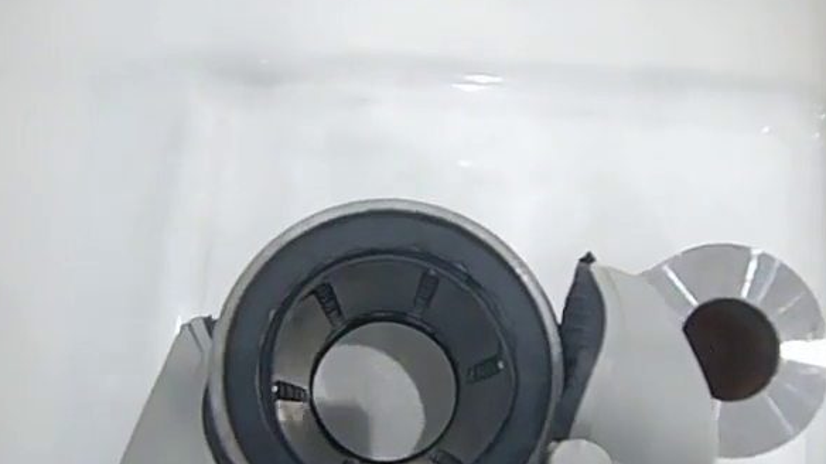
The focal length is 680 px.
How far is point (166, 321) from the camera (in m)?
0.163
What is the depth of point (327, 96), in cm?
16.9
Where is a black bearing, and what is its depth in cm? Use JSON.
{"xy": [382, 241], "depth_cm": 10.6}
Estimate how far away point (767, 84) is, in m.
0.168
